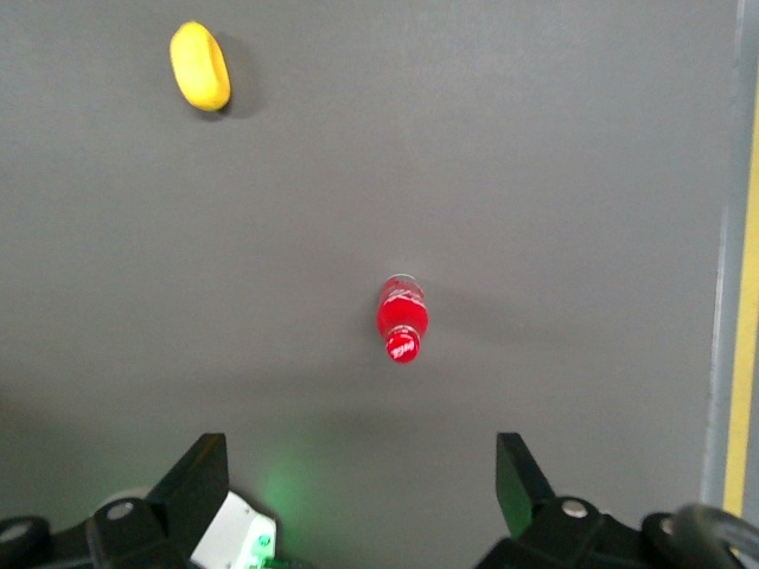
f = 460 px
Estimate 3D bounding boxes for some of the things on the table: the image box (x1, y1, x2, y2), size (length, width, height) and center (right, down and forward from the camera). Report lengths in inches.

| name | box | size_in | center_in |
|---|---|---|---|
| red soda bottle | [377, 275, 428, 364] | [1.7, 1.5, 7.7] | [0.8, 0.8, 18.3] |

